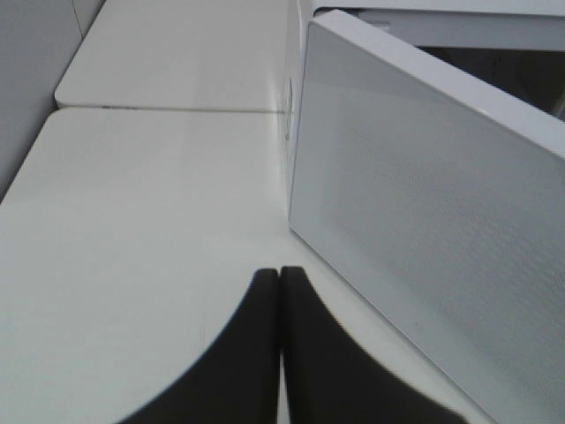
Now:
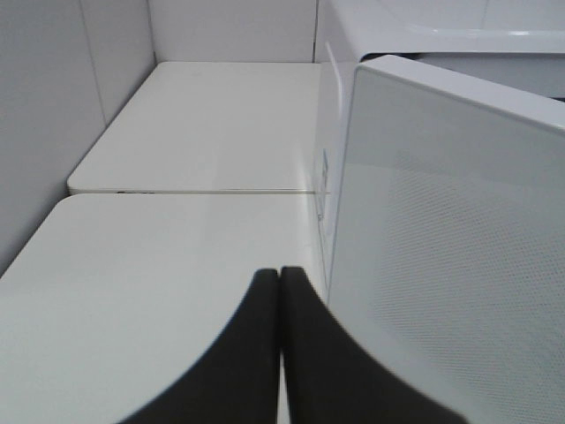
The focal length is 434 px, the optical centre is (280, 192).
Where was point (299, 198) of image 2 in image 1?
[270, 117]
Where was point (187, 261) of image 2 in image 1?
[171, 173]
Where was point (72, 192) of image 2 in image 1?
[60, 105]
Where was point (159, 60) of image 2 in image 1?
out of view
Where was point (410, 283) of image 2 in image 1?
[348, 197]
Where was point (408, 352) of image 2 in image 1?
[345, 247]
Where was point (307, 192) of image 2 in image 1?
[277, 111]
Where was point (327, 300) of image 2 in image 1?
[288, 208]
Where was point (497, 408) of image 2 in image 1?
[402, 284]
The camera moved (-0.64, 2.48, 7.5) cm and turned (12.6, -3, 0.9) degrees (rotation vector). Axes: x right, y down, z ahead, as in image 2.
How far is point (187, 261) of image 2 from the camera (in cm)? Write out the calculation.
Same point in image 1: (171, 173)
Lens distortion: small
Corrected for the turn = (171, 173) rotated by (-12.6, 3, -0.9) degrees = (194, 270)
Shift in y = 270 - 261 = 9 px, too small to triangulate
Depth ≈ 47.7 cm
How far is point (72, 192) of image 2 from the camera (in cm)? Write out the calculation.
Same point in image 1: (60, 105)
Lens distortion: small
Corrected for the turn = (60, 105) rotated by (-12.6, 3, -0.9) degrees = (91, 206)
Shift in x = 91 - 72 = 19 px
Pixels from centre = 91 - 280 = -189 px
Depth = (focal length * move right - pixels from centre * move ahead) / shift = (434 * (-0.64) - (-189) * 7.5) / 19 = (-277.76 - (-1417.5)) / 19 = 1139.74 / 19 = 60.0 cm
